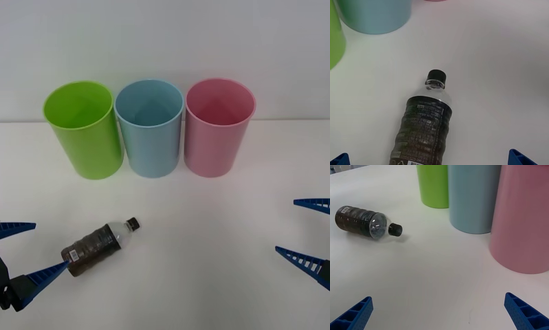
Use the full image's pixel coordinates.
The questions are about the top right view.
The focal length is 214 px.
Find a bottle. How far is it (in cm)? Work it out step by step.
Position in the image: (420, 142)
Opposite edges: (400, 124), (446, 138)
Apparent size = sqrt((446 - 400)^2 + (138 - 124)^2) = 48 px
Actual size ≈ 6.4 cm
Depth = focal length * actual size / apparent size = 214 * 6.4 / 48 = 28.5 cm
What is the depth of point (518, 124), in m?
0.341
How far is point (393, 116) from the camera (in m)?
0.340
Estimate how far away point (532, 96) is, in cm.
37.1
